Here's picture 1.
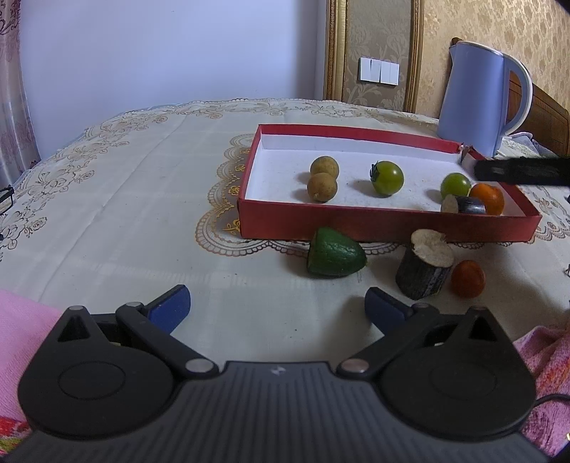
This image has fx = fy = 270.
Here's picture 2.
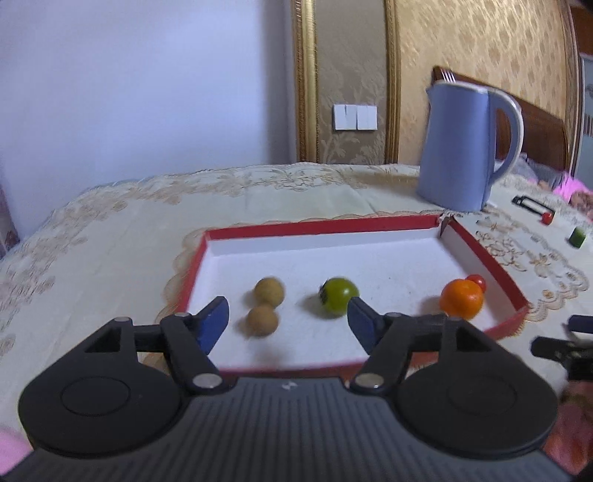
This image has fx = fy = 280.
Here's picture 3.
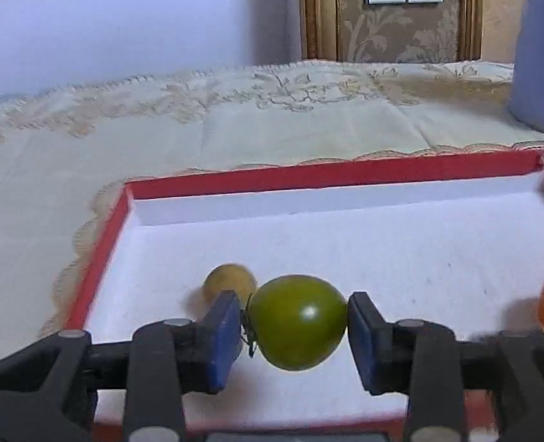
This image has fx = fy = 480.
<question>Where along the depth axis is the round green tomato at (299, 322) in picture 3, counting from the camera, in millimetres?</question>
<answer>roughly 143 millimeters</answer>
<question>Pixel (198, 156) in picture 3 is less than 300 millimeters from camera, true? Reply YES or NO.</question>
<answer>NO</answer>
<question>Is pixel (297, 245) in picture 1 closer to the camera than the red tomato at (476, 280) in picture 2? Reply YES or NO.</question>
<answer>YES</answer>
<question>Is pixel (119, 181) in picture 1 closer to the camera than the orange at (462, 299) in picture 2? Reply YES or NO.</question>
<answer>NO</answer>
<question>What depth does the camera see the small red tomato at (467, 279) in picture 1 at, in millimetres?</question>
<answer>roughly 140 millimeters</answer>
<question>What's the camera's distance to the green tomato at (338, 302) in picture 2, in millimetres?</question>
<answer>roughly 223 millimeters</answer>
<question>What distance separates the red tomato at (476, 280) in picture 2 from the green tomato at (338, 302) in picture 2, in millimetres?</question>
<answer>roughly 148 millimeters</answer>
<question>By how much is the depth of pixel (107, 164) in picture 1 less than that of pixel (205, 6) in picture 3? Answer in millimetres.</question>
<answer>536 millimeters</answer>
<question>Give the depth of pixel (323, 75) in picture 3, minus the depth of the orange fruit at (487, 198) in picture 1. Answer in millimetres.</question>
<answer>396 millimeters</answer>
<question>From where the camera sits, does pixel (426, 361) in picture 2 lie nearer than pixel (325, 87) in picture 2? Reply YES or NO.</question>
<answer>YES</answer>
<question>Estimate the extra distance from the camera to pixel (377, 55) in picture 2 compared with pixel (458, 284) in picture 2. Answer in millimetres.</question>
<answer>roughly 571 millimeters</answer>
